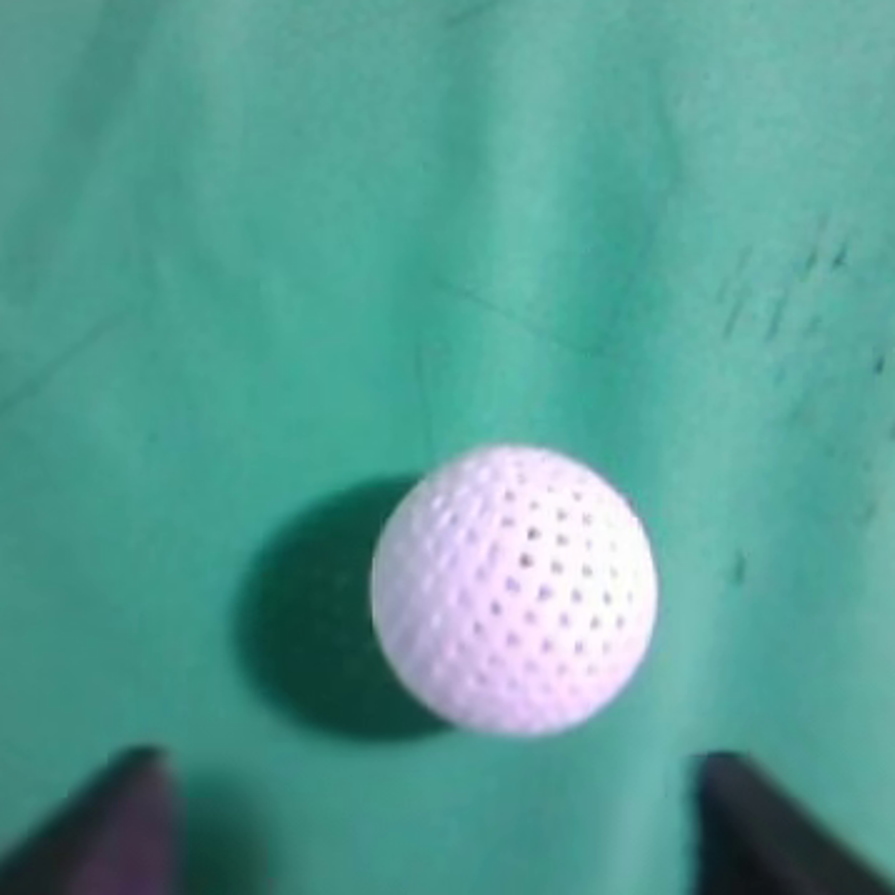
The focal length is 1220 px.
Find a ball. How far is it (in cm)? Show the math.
Location: (513, 566)
Opposite edges: (513, 446), (513, 736)
Size in the image = 736 − 446 = 290 px
Actual size ≈ 3.8 cm
Distance from the camera = focal length × actual size / size in the image = 1220 × 3.8 / 290 = 16.0 cm
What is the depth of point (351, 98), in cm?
19.8
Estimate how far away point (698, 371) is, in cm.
19.7
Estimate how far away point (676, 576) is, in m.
0.197
